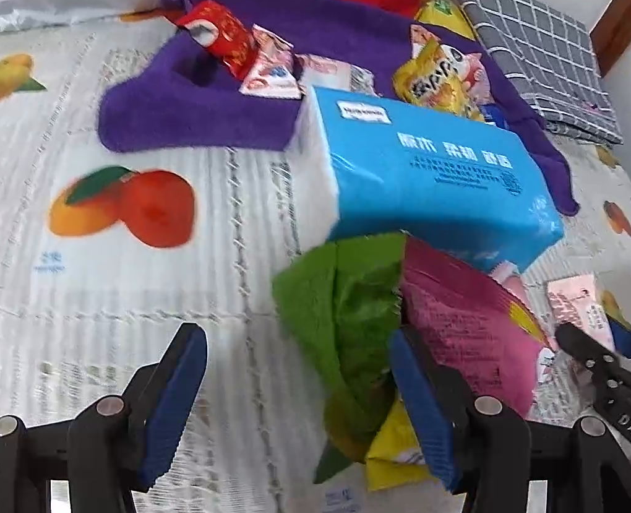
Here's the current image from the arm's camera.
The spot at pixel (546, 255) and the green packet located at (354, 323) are 21 cm apart.
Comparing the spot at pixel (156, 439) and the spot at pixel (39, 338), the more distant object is the spot at pixel (39, 338).
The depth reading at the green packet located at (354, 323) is 14 cm.
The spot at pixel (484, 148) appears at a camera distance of 20 cm.
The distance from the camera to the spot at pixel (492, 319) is 14 cm.
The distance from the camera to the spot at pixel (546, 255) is 27 cm.
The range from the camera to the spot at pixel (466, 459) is 7 cm.
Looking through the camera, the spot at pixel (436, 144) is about 19 cm away.
